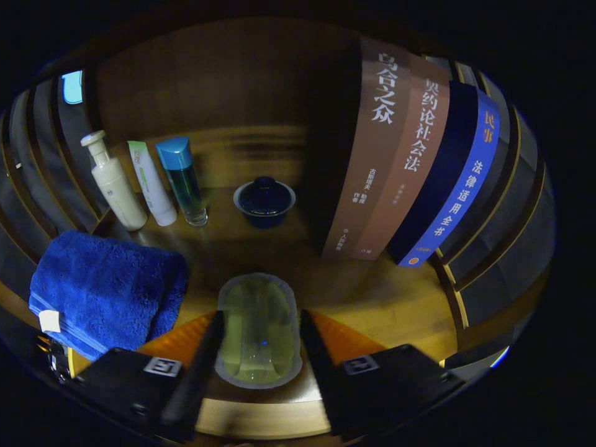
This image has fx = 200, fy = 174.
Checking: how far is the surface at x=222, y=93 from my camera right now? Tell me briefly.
Somewhere near 0.201 meters.
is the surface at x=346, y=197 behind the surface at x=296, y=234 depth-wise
no
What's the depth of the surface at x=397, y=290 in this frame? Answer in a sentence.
I'd say 0.211 meters.
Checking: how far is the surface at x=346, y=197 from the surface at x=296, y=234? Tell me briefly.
approx 0.111 meters
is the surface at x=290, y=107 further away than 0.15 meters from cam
yes
